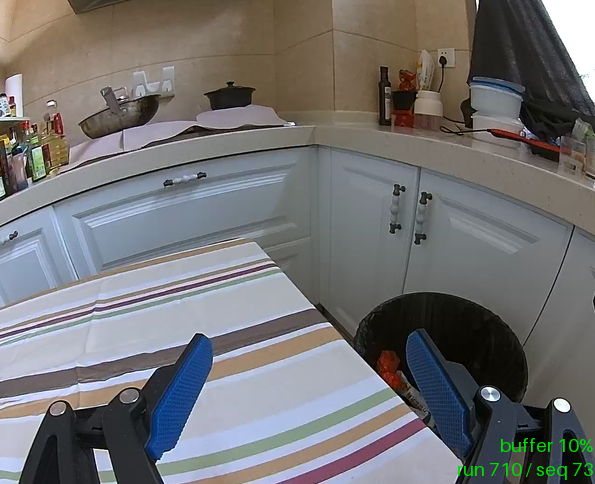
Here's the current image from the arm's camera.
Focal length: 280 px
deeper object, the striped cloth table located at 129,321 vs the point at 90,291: the point at 90,291
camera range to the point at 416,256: 0.61 meters
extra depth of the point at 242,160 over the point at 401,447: 0.60 meters
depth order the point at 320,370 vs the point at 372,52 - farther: the point at 372,52
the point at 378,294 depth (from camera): 0.77 meters
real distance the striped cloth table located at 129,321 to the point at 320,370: 0.25 meters
